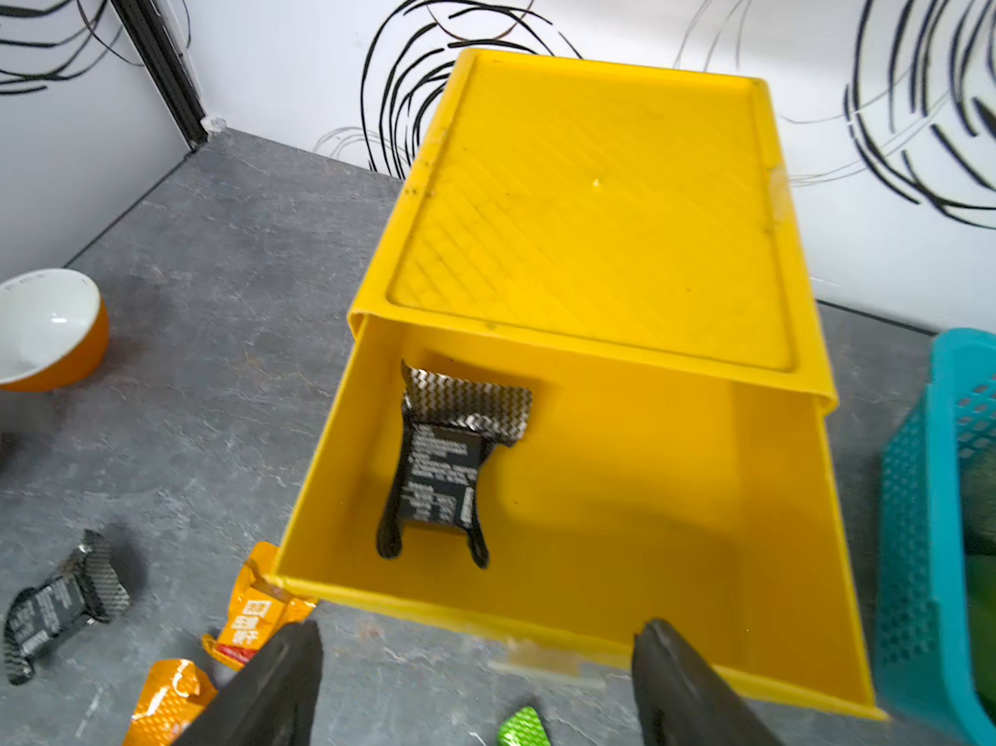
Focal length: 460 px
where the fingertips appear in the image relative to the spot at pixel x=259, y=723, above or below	above
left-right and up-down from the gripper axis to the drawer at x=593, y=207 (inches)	2.1 to the right and 2.3 up
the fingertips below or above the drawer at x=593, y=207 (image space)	below
